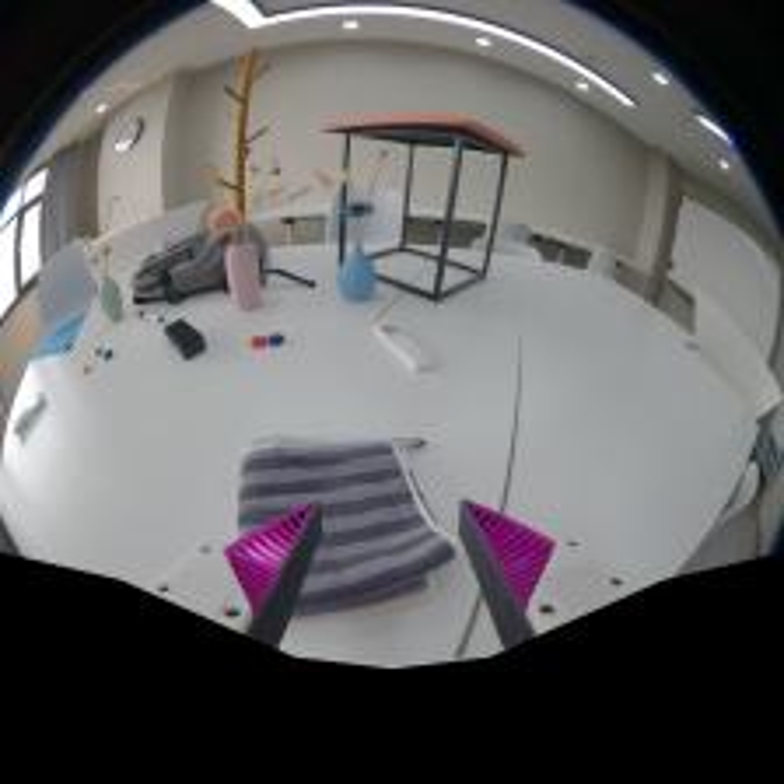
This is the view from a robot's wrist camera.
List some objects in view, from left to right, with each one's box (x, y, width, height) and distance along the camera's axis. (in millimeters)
gray backpack: [130, 224, 140, 80], 629 mm
pink vase: [224, 242, 35, 70], 551 mm
striped cloth: [238, 441, 217, 171], 264 mm
blue vase: [336, 242, 42, 59], 633 mm
white remote control: [374, 322, 56, 49], 531 mm

